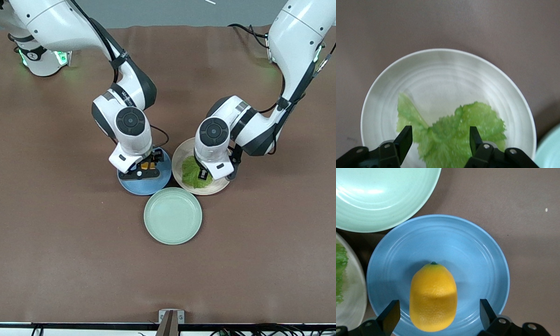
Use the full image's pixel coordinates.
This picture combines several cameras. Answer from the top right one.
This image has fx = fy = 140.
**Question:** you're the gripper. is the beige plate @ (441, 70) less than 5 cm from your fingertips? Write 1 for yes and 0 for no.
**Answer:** 0

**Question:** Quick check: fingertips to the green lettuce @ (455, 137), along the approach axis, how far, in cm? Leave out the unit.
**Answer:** 1.2

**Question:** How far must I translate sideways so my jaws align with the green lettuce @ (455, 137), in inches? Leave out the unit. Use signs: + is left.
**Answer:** -0.7

